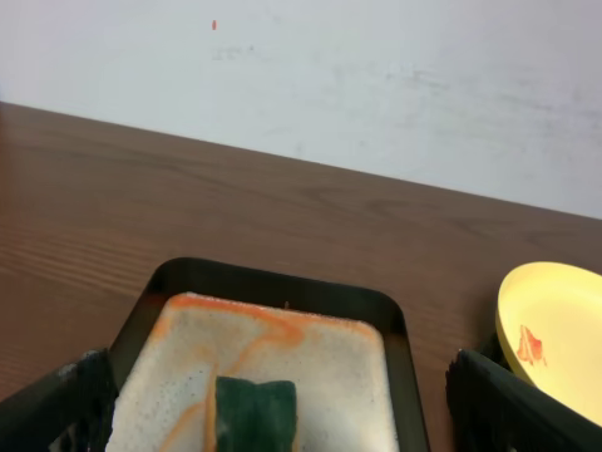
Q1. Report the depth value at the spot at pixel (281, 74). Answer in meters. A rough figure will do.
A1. 0.54 m

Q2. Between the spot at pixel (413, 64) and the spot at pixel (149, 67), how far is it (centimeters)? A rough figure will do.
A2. 35 cm

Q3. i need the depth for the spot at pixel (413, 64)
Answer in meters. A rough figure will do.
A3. 0.52 m

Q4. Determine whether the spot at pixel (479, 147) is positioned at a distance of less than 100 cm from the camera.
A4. yes

